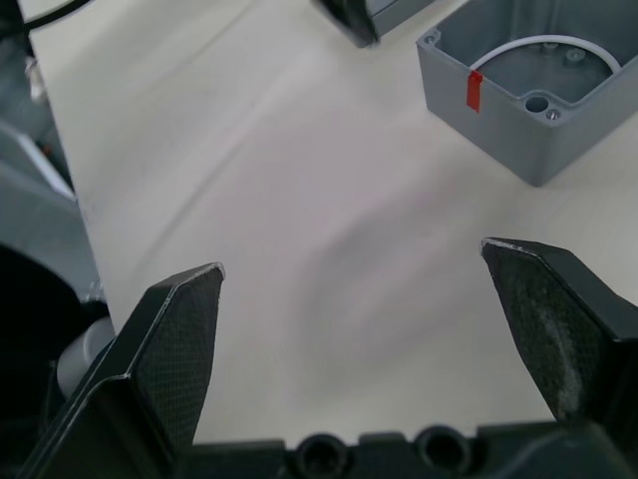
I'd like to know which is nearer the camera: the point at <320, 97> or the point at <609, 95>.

the point at <609, 95>

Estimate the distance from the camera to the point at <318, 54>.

around 23.5 cm

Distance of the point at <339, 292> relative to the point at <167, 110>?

around 18.8 cm

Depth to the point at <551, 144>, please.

around 14.3 cm

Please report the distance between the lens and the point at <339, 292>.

around 16.8 cm

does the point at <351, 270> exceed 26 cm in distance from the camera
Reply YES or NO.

NO

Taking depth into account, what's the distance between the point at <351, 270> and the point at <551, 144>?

around 9.2 cm

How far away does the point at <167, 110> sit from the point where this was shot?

around 26.8 cm

